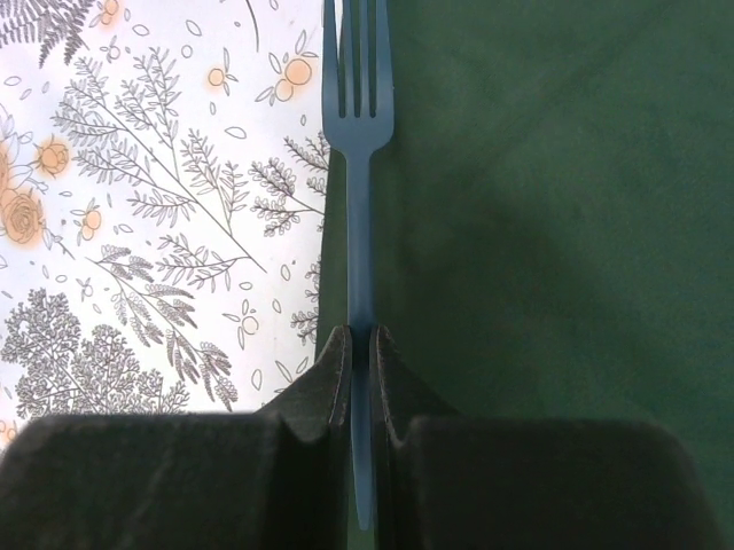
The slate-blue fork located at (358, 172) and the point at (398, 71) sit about 61 millimetres from each other.
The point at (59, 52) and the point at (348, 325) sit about 230 millimetres from each other.
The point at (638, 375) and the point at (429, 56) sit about 141 millimetres from each other.
